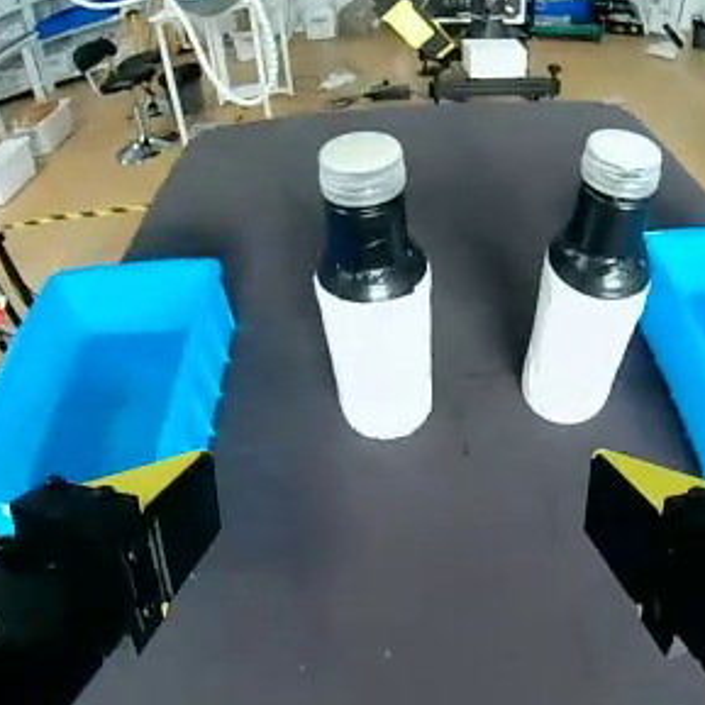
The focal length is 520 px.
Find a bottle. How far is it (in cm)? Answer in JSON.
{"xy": [596, 264], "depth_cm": 26.1}
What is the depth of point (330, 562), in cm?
27.1
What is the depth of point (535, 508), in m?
0.298
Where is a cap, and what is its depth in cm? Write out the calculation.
Location: (359, 162)
Edges: (320, 169), (403, 169)
Size in pixels = 403 - 320 = 83 px
True size: about 3.6 cm
Depth = focal length * true size / size in pixels = 520 * 3.6 / 83 = 22.6 cm
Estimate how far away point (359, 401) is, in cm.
31.6
